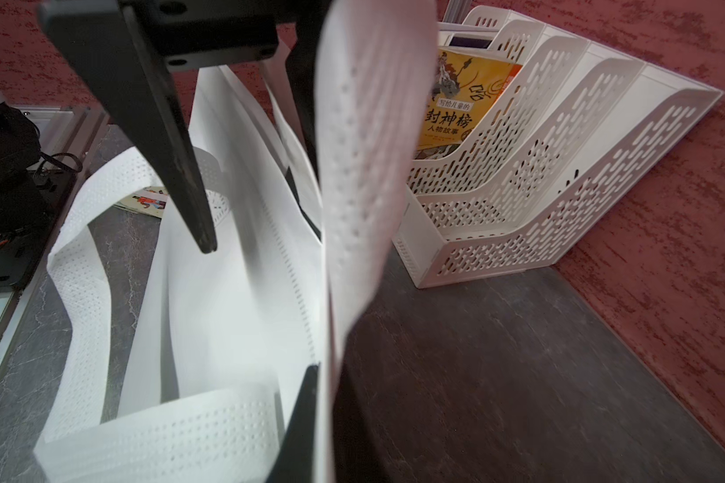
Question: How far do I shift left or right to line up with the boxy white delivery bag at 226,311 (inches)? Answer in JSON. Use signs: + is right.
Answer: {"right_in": -2}

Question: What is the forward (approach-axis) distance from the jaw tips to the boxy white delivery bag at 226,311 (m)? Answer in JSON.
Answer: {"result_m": 0.05}

